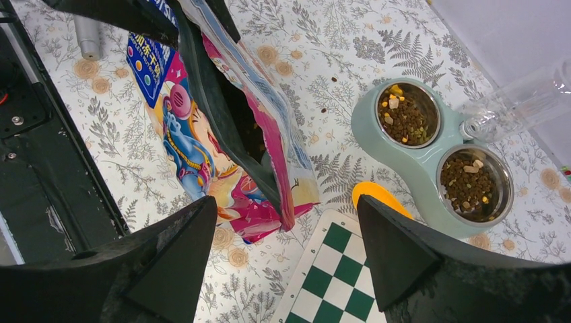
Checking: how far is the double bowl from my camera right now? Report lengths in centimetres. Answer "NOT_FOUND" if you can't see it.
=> It's about 49.2 cm away.
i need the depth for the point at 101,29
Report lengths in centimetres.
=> Its depth is about 50.2 cm.
